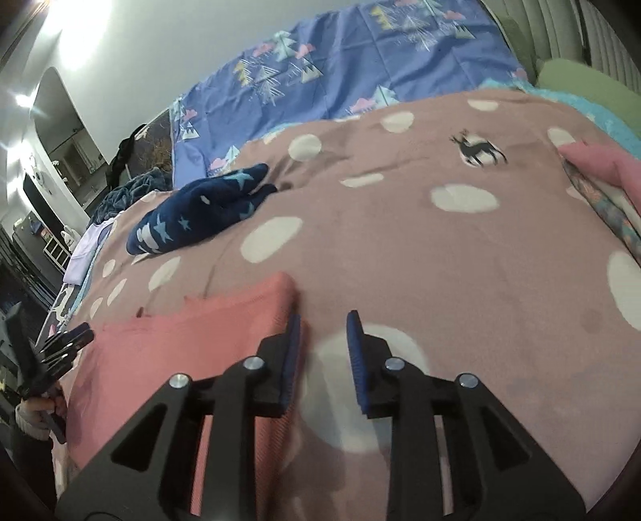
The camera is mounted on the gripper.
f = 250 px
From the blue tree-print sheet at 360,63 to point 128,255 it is ninety-seven centimetres.
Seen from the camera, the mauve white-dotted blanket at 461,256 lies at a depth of fifteen centimetres.
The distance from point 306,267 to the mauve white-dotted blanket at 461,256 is twelve centimetres.
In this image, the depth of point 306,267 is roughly nineteen centimetres.
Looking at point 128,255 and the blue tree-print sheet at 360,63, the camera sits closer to point 128,255.
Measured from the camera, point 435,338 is twelve centimetres away.
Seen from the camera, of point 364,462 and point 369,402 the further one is point 364,462.
